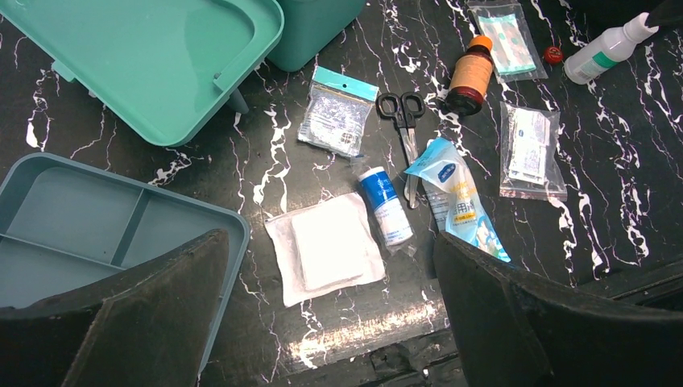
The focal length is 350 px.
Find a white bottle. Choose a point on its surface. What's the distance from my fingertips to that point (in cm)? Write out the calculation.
Where the fingertips would meet: pixel (329, 238), depth ~ 14.9 cm
White bottle: pixel (610, 48), depth ~ 43.8 cm
Ahead = object depth - fingertip depth = 43.8 - 14.9 = 28.9 cm
Right of the fingertips ~ 35.4 cm
Down from the fingertips ~ -20.6 cm
Distance = sqrt(ahead**2 + right**2 + down**2) = sqrt(28.9**2 + 35.4**2 + (-20.6)**2) = 50.1 cm
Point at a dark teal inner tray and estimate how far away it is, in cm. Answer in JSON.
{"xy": [91, 222], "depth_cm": 33.0}
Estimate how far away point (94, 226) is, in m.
0.330
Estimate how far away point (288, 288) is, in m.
0.351
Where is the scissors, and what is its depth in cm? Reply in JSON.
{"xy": [399, 113], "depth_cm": 42.5}
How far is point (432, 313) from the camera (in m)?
0.381
